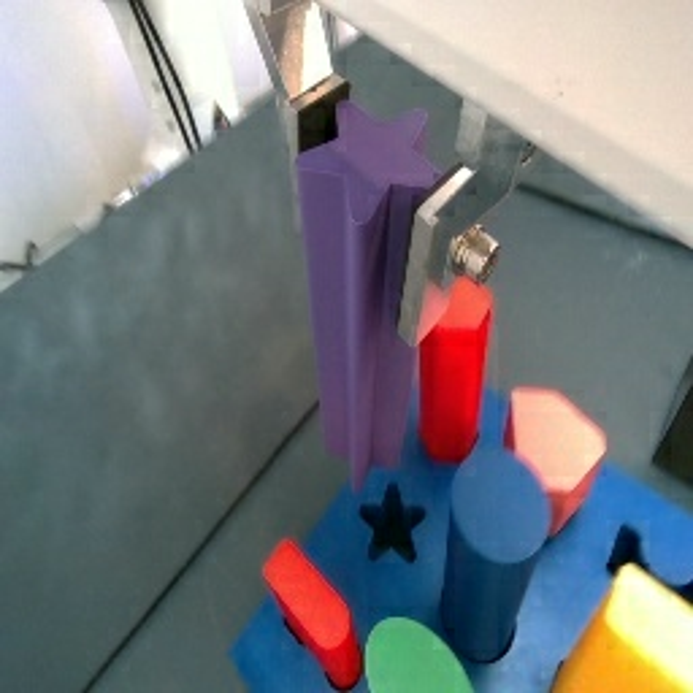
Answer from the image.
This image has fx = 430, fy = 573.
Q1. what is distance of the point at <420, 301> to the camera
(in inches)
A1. Around 5 in.

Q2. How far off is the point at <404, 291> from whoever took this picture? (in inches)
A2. Roughly 5 in from the viewpoint.

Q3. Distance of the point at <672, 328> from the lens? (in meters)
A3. About 0.40 m from the camera.

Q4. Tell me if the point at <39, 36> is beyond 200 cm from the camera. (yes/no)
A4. No.

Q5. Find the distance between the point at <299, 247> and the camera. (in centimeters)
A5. The camera is 42 cm from the point at <299, 247>.

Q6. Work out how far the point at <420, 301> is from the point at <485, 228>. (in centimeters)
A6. Roughly 45 cm.

